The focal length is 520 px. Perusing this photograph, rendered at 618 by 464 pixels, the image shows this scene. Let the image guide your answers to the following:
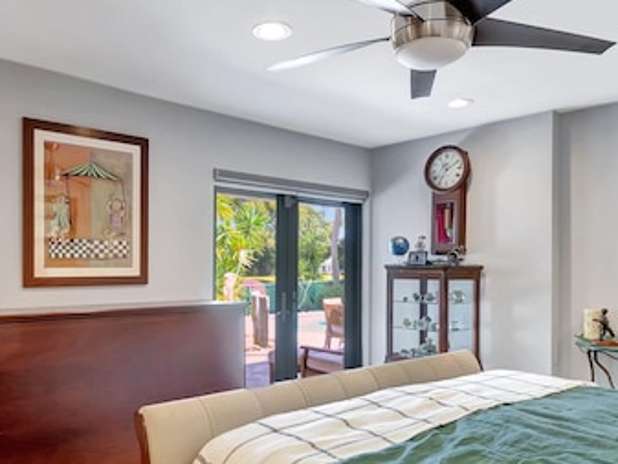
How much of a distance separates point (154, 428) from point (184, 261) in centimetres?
218

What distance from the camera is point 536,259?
4091mm

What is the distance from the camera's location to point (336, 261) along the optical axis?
16.6ft

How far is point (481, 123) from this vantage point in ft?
14.5

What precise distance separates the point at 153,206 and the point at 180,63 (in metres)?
0.99

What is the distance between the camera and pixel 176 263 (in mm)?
3581

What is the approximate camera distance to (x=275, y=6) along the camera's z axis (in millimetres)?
2360

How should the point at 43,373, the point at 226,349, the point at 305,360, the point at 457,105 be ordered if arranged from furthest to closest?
the point at 305,360, the point at 457,105, the point at 226,349, the point at 43,373

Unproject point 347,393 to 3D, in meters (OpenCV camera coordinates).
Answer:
(0.15, 0.66, 2.10)

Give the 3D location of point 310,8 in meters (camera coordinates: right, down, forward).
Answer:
(-0.01, -0.98, 2.39)

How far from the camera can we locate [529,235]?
4.14 metres

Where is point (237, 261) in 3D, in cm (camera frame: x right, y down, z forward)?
(-62, 26, 435)

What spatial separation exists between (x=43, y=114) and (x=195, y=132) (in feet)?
3.59

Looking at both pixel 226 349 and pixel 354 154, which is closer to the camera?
pixel 226 349

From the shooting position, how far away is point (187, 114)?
12.3ft

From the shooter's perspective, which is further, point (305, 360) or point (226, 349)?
point (305, 360)

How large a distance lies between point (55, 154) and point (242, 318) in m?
1.54

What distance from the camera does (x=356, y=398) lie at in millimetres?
2028

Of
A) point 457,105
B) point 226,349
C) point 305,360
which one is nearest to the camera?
point 226,349

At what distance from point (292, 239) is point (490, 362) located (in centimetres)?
191

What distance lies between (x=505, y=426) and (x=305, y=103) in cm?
260

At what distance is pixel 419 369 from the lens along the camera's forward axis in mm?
2484
